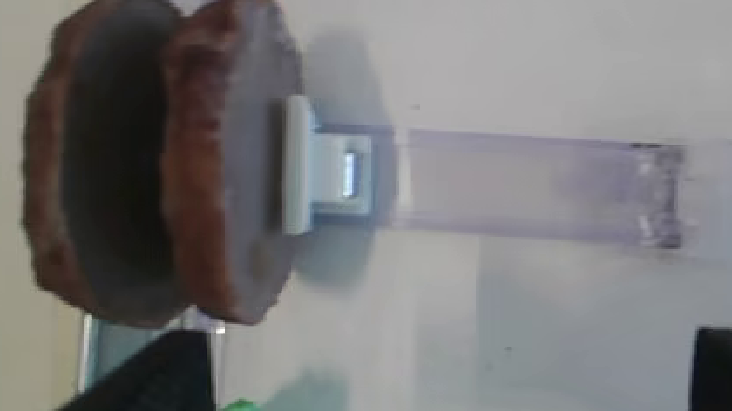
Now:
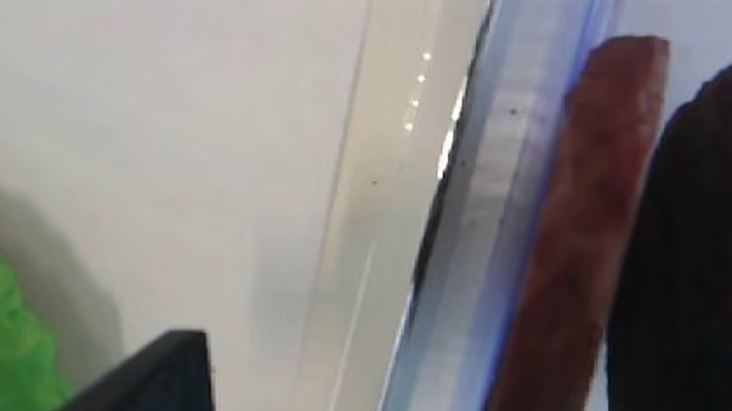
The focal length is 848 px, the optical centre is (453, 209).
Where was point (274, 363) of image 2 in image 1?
[33, 315]
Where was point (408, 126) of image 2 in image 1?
hidden
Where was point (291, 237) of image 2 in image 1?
hidden
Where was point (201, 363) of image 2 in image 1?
on the gripper
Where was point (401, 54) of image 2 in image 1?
hidden
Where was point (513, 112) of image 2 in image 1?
hidden
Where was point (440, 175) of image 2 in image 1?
hidden
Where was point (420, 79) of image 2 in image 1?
hidden
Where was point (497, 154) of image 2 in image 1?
hidden
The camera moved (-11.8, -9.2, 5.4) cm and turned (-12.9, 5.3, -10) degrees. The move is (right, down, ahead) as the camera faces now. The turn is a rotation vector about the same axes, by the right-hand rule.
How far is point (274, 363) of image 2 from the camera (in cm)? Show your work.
Match in image 1: (33, 315)
Lens distortion: small
With the camera's turn undone = (33, 315) rotated by (12.9, -5.3, 10) degrees = (-69, 38)
Disparity in x = -69 − 274 = -343 px
Pixels from centre = -69 − 453 = -522 px
Depth = (focal length × move right − pixels from centre × move ahead) / disparity = (848 × (-11.8) − (-522) × 5.4) / (-343) = (-10006.4 − (-2818.8)) / (-343) = -7187.6 / (-343) = 21.0 cm
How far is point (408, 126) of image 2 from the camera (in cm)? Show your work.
Match in image 1: hidden, so can't triangulate
Estimated depth ≈ 20.3 cm
